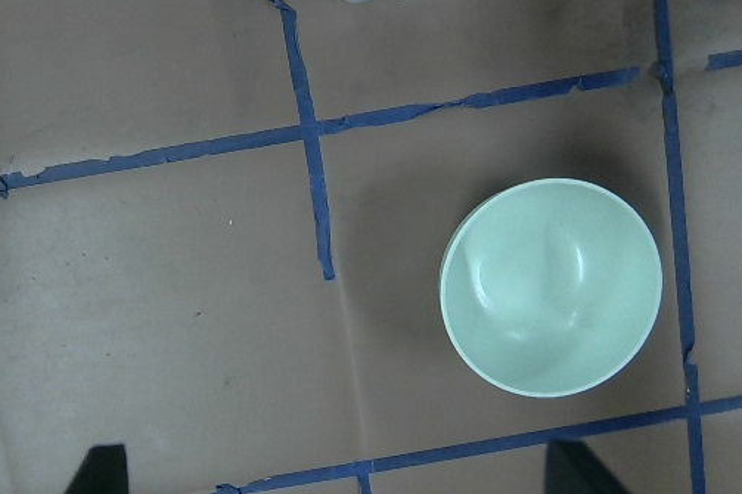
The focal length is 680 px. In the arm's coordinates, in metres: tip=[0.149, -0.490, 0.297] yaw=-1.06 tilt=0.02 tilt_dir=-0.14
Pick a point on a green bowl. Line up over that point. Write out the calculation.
Green bowl: pixel (552, 270)
Going straight down, the gripper lands at: (296, 263)
Error right in the picture ~ 0.173 m
Error up in the picture ~ -0.006 m
Picture right, in the arm's axes = (cos(yaw), sin(yaw)) = (cos(-1.06), sin(-1.06)) = (0.489, -0.872)
Picture up, in the arm's axes = (-sin(yaw), cos(yaw)) = (0.872, 0.489)
Move = error right * picture right + error up * picture up = 0.173 * (0.489, -0.872) + (-0.006) * (0.872, 0.489) = (0.079, -0.154) m
Goal = tip + move = (0.149, -0.490) + (0.079, -0.154) = (0.228, -0.644) m
Distance to move = sqrt(0.079**2 + (-0.154)**2) = 0.173 m
Lined up to begin with (within 0.02 m)? 0.173 >= 0.02, so no
